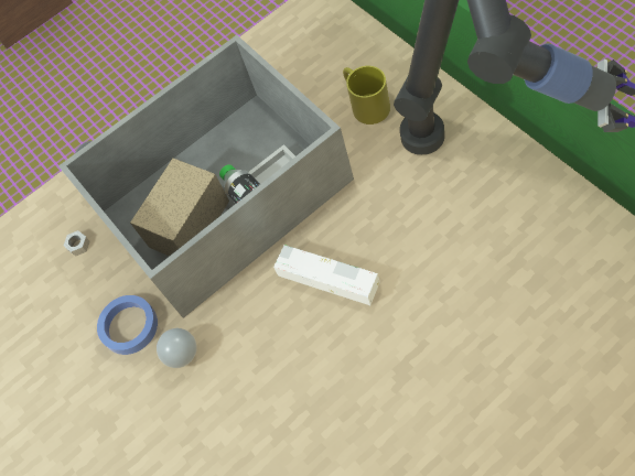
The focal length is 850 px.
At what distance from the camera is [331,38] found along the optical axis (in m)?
1.732

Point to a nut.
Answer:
[73, 239]

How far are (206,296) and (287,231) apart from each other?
184mm

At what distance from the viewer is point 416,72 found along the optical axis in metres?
1.367

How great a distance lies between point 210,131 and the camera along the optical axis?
167.1cm

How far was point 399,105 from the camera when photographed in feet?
4.776

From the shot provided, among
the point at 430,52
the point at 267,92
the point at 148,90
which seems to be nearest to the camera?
the point at 430,52

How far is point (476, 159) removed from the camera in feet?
5.057

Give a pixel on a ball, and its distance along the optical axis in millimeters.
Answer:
[176, 347], 1404 millimeters

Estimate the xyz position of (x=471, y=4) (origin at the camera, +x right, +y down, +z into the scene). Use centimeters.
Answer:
(19.9, -30.2, 107.9)

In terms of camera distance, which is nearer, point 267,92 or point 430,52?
point 430,52

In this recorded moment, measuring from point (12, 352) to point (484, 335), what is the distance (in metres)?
0.829

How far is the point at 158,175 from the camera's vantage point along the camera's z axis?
64.71 inches

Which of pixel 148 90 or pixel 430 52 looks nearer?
pixel 430 52

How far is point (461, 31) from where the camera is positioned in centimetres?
156.8

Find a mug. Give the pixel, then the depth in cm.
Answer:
(367, 86), 162.4 cm

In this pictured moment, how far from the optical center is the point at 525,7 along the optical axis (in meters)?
2.715

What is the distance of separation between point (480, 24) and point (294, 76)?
0.674m

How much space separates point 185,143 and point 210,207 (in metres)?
0.188

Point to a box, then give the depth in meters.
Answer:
[179, 207], 1.482 meters

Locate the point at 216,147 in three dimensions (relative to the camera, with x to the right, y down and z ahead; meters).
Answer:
(-0.197, -0.178, 1.651)
